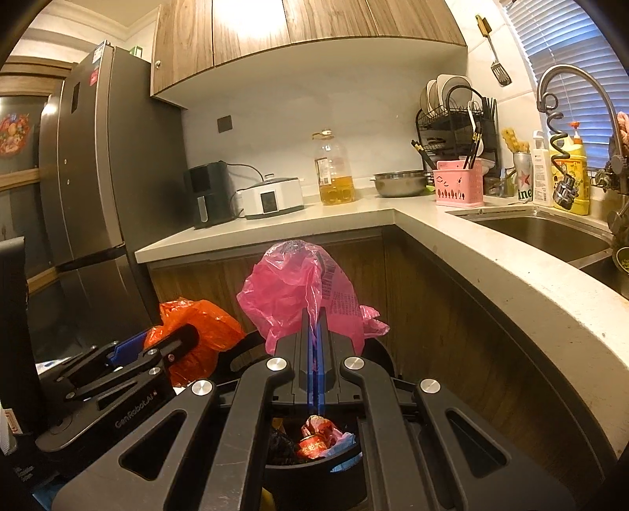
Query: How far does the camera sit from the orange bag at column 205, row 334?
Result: ~16 cm
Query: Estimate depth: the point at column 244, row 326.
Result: ~86 cm
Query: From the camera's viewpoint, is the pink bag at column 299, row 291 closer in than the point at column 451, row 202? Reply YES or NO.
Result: YES
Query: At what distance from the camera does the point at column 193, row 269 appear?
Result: ~81 cm
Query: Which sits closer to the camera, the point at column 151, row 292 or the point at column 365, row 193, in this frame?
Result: The point at column 151, row 292
